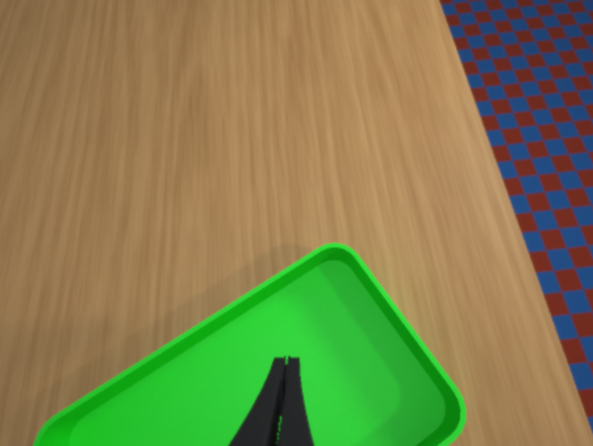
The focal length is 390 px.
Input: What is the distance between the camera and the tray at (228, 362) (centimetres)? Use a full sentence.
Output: The tray at (228, 362) sits 25.1 centimetres from the camera.
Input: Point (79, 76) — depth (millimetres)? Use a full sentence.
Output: Point (79, 76) has a depth from the camera of 358 millimetres.
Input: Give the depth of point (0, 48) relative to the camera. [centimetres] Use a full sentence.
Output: Along the camera's viewing axis, point (0, 48) is 37.8 centimetres out.
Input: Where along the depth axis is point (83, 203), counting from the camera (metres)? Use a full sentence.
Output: The estimated depth of point (83, 203) from the camera is 0.306 metres.
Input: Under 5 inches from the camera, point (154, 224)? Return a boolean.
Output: False
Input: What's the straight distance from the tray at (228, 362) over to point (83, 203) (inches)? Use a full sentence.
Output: The distance from the tray at (228, 362) to point (83, 203) is 6.7 inches.
